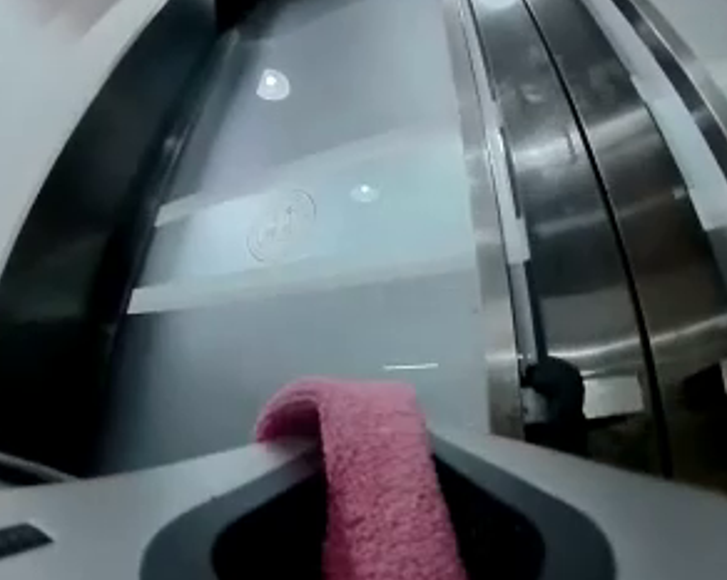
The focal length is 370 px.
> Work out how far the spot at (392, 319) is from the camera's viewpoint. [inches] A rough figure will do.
16 in
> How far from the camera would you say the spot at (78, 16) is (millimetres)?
2870 mm
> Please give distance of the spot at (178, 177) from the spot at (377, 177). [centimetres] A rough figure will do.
52 cm
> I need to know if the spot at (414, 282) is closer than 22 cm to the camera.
no
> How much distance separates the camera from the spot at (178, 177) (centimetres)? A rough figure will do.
77 cm
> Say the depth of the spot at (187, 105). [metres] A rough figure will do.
0.89 m
